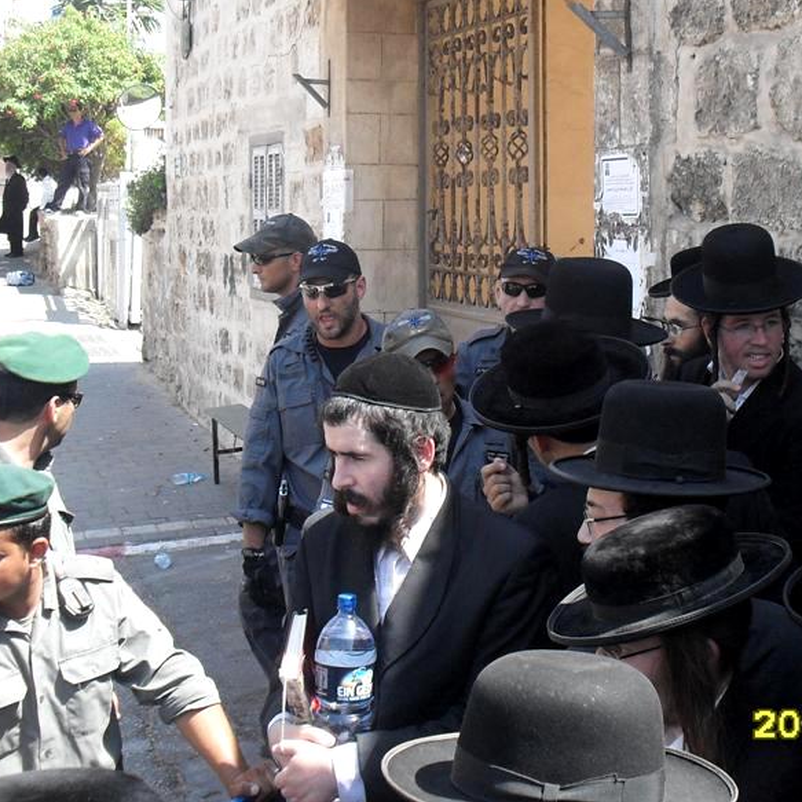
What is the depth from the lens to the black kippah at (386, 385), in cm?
250.0
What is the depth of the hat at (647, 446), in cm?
244.3
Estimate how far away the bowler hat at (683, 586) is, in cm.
216.2
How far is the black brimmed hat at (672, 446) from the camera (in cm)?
244.3
